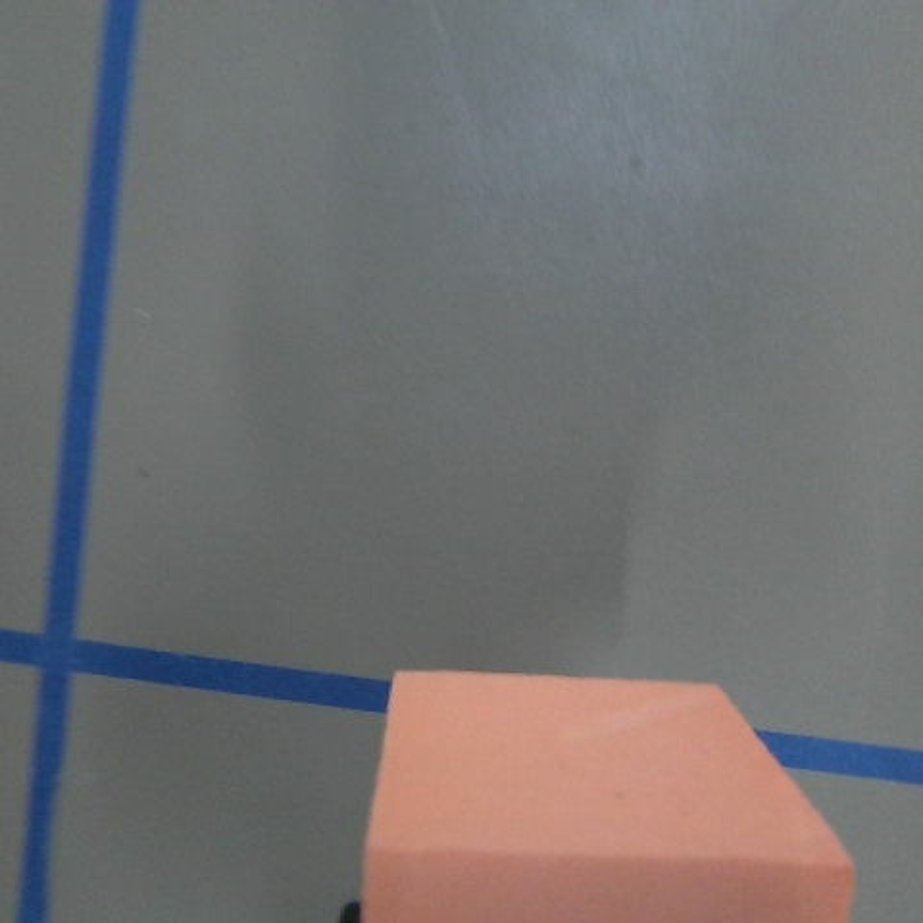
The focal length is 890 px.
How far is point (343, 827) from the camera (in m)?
0.274
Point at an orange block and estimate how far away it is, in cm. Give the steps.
Location: (541, 798)
Endpoints: (375, 797), (804, 797)
Size in pixels = 804 - 375 = 429 px
Physical size ≈ 6.4 cm
Depth = focal length · physical size / size in pixels = 890 · 6.4 / 429 = 13.3 cm
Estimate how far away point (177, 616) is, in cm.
27.6
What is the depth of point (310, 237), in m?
0.274
